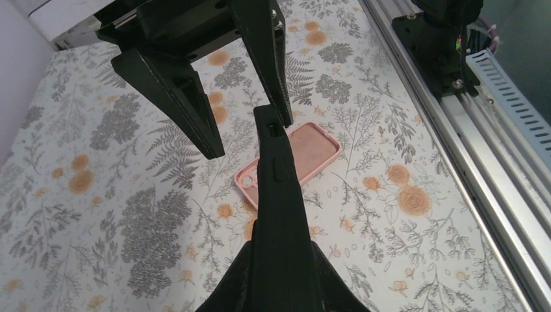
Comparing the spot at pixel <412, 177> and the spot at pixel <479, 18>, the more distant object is the spot at pixel <479, 18>.
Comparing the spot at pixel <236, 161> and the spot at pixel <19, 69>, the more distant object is the spot at pixel <19, 69>.
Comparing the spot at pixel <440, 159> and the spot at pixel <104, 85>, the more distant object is the spot at pixel <104, 85>.
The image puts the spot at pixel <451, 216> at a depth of 13.6 inches.
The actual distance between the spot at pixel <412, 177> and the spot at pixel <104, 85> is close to 23.2 inches.
